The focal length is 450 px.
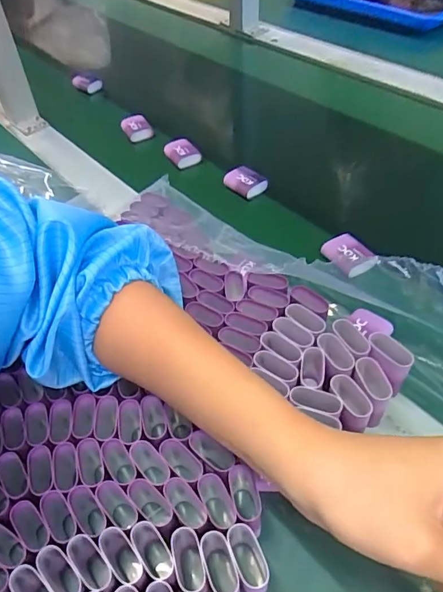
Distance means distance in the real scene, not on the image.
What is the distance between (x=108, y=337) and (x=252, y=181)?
323 mm

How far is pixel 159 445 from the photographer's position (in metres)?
0.284

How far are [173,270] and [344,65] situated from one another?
577 mm

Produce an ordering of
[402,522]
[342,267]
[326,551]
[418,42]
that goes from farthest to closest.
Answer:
[418,42]
[342,267]
[326,551]
[402,522]

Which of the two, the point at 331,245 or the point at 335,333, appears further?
the point at 331,245

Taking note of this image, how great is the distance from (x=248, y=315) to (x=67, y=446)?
0.544ft

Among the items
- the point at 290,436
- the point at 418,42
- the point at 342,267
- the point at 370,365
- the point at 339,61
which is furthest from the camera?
the point at 418,42

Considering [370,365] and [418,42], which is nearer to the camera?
[370,365]

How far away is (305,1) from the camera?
965 millimetres

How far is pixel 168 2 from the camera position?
1.062 m

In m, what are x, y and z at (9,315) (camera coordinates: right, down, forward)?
(-0.122, 0.013, 0.253)

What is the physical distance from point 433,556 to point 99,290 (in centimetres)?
22.4

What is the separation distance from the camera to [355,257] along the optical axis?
17.70 inches

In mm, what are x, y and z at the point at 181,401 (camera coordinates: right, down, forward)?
(-23, 61, 250)

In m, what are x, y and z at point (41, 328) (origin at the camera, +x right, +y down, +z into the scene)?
(-0.109, 0.021, 0.269)

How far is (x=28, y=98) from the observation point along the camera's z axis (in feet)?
2.249

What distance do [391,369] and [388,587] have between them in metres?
0.137

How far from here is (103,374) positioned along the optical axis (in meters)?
0.315

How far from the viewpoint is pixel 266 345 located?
1.108 feet

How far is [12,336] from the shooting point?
0.269m

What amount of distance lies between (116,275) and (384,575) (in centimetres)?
24.4

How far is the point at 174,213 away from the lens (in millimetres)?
448
